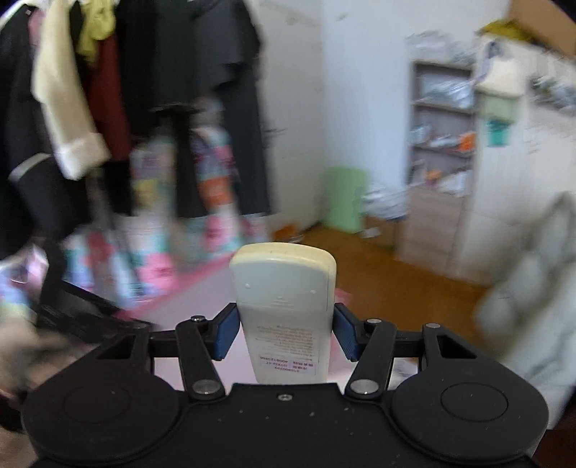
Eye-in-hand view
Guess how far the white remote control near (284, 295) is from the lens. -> Approximately 0.119 meters.
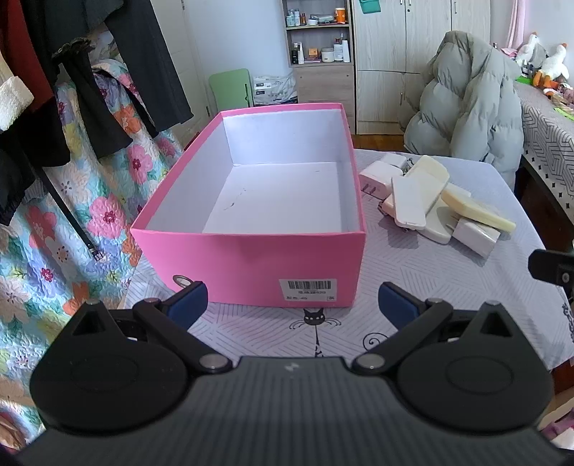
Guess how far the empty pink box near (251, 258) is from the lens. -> Approximately 0.208 meters.
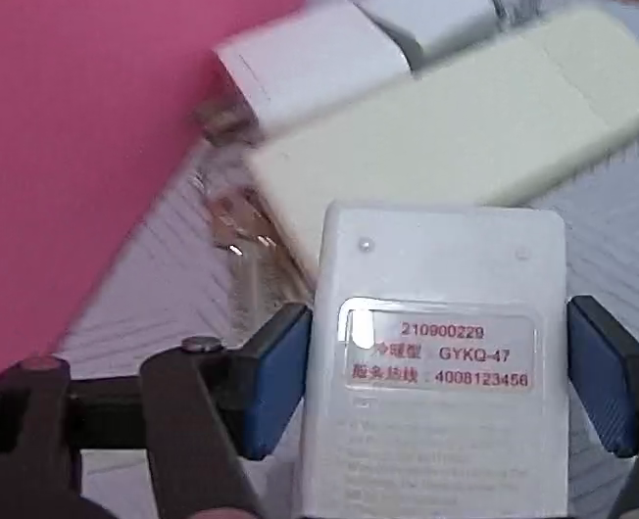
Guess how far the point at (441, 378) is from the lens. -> Approximately 0.125 meters.
